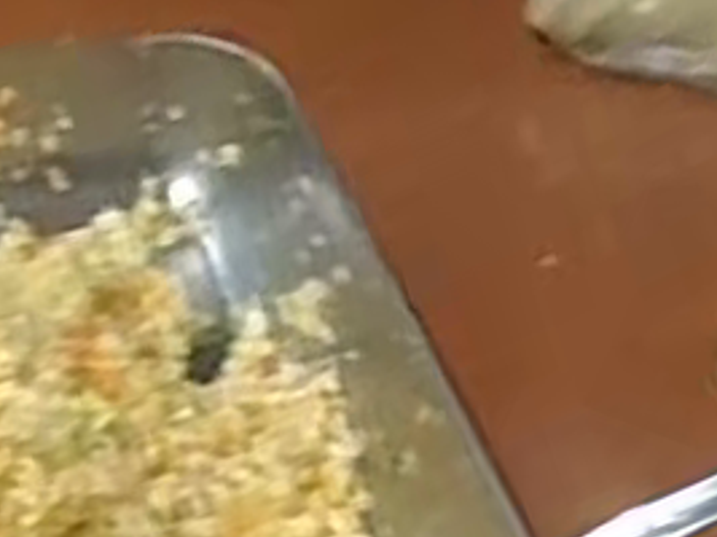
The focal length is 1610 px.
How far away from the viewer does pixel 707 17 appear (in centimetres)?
52.9

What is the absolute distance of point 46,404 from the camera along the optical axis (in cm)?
33.7

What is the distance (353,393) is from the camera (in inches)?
15.42

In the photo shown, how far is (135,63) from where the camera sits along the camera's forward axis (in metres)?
0.453

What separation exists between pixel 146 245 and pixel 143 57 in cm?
5.7

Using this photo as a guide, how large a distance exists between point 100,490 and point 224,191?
5.51 inches

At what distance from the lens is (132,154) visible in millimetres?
459

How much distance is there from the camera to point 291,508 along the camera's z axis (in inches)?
14.33

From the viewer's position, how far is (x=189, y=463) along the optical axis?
35.9 cm

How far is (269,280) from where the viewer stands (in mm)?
425

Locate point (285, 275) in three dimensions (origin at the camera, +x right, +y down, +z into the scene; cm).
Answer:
(-1.9, 0.2, 42.0)

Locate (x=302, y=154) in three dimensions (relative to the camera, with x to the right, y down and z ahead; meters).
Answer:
(-0.015, -0.029, 0.420)

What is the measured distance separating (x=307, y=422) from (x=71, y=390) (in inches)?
2.46

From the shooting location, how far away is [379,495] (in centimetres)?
37.4

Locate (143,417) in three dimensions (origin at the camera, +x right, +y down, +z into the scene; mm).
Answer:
(-47, 33, 356)
